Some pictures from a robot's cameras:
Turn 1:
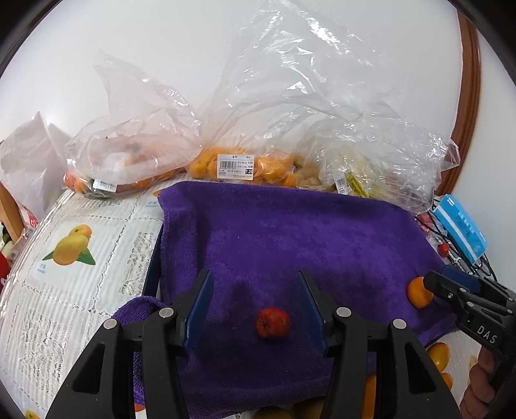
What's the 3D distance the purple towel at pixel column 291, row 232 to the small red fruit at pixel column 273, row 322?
12.1 cm
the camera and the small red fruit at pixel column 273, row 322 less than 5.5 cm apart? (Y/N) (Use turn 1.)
N
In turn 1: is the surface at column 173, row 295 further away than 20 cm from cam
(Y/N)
N
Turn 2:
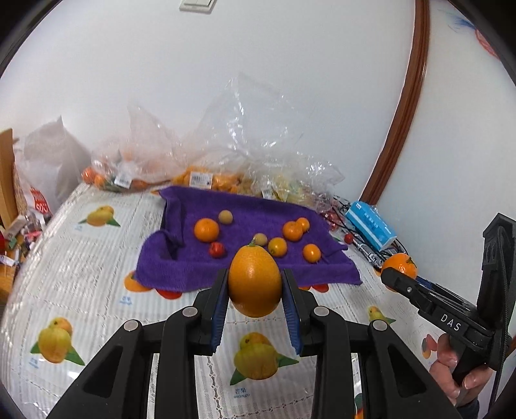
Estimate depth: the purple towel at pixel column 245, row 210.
43.8 cm
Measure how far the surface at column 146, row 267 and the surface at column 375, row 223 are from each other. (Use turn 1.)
30.2 cm
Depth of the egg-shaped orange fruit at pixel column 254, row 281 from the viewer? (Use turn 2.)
9.9 cm
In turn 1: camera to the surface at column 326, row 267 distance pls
19.0 cm
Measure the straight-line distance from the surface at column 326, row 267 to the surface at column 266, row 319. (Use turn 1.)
9.6 cm
